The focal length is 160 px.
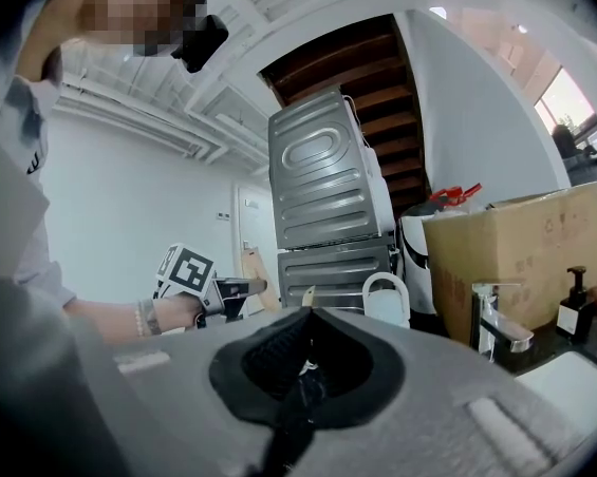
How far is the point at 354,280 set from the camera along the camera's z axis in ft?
1.949

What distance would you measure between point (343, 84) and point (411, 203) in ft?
6.115

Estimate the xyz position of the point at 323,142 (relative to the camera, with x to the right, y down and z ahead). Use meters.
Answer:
(0.114, -0.447, 0.664)

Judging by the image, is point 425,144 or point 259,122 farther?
point 259,122

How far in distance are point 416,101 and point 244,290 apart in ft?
6.328

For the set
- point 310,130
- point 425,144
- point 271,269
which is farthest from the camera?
point 271,269

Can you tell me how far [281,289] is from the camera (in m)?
0.769

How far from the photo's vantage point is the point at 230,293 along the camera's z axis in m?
0.269

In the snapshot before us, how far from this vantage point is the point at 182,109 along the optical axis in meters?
1.263

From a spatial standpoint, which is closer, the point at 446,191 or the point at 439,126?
the point at 446,191

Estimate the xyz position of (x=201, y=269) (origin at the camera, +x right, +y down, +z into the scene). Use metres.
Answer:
(-0.148, 0.049, 0.225)

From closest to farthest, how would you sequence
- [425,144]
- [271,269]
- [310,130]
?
[310,130], [425,144], [271,269]

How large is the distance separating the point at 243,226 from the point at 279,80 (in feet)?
6.491

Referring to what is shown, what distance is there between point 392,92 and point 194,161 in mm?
2455

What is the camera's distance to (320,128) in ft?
2.202

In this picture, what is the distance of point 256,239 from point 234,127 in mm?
1696

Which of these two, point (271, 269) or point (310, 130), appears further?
point (271, 269)

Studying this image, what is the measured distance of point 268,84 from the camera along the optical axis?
1112mm

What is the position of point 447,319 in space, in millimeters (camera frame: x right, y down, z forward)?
(548, 316, 424)

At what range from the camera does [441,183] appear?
54.02 inches

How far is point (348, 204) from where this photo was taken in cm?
60.9

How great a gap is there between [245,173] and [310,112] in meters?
2.198

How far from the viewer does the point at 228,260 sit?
7.070 ft
